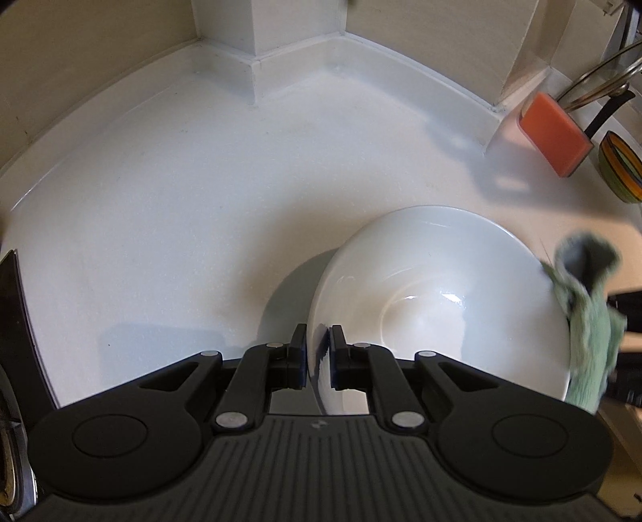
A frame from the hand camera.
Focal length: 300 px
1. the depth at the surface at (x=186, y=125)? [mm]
297
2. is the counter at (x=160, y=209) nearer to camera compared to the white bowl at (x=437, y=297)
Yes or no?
No.
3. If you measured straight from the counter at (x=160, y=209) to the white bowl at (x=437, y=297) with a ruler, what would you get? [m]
0.242
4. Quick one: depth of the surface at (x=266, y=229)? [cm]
23.5
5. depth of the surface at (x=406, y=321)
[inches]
7.6
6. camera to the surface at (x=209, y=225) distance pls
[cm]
23.4
